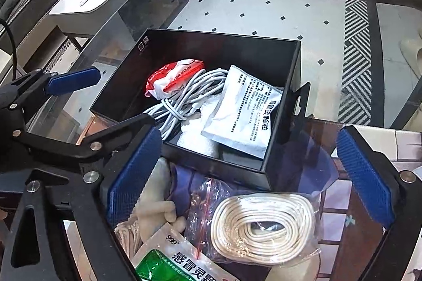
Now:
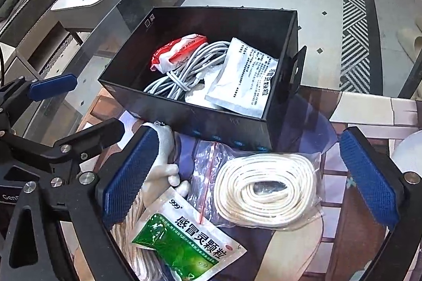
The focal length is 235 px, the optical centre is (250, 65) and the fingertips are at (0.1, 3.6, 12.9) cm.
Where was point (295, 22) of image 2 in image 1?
[299, 53]
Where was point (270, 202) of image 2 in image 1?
[268, 242]
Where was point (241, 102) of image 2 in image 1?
[239, 138]
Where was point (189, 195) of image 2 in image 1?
[186, 230]
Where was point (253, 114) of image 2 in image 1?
[251, 152]
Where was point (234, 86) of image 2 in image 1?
[232, 120]
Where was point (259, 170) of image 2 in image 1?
[257, 210]
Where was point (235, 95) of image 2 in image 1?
[232, 129]
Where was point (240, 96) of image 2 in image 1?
[238, 130]
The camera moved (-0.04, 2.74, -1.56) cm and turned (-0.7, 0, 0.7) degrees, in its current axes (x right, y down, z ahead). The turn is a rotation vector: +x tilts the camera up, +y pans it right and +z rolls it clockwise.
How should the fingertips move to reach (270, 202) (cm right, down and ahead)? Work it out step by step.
In image 1: (268, 242)
Lens distortion: too large to triangulate
Depth ≈ 16.0 cm
Right of the camera ≈ 1.6 cm
Down from the camera ≈ 10.7 cm
From the fingertips = (right, down, depth) - fingertips = (1.6, 10.7, 16.0) - (0.1, 3.6, 12.9) = (1.5, 7.1, 3.1) cm
Would the fingertips close on that exact spot? no
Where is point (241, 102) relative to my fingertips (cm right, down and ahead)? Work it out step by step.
In image 1: (239, 138)
Lens distortion: small
Without the rotation = (239, 138) rotated by (0.7, 0, -0.7) degrees = (240, 135)
Parallax in y = 135 - 102 = 33 px
Pixels from centre = 135 - 65 = 70 px
Depth = (focal length * move down - pixels from centre * move ahead) / parallax = (235 * 2.74 - 70 * (-1.56)) / 33 = (643.9 - (-109.2)) / 33 = 753.1 / 33 = 22.8 cm
Right of the camera = (x - centre x) * depth / focal length = (241 - 250) * 22.8 / 235 = -0.9 cm
Down from the camera = (y - centre y) * depth / focal length = (102 - 65) * 22.8 / 235 = 3.6 cm
From the fingertips = (right, down, depth) - fingertips = (-0.9, 3.6, 22.8) - (0.1, 3.6, 12.9) = (-1.0, 0.0, 9.9) cm
Would the fingertips close on that exact spot? no
